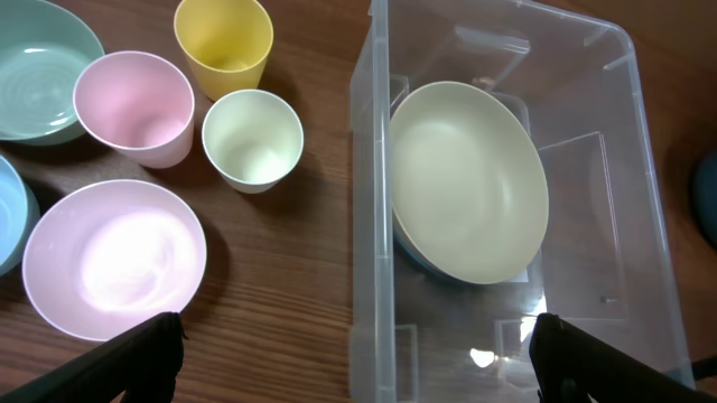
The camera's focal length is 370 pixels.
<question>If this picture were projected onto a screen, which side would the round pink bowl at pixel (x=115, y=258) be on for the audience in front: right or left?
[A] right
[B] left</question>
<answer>[B]</answer>
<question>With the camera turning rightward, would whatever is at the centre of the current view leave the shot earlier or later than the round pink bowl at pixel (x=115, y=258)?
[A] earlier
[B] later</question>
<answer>[B]</answer>
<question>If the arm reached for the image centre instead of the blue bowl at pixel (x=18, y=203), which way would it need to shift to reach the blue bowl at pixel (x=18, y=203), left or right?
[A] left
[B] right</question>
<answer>[A]</answer>
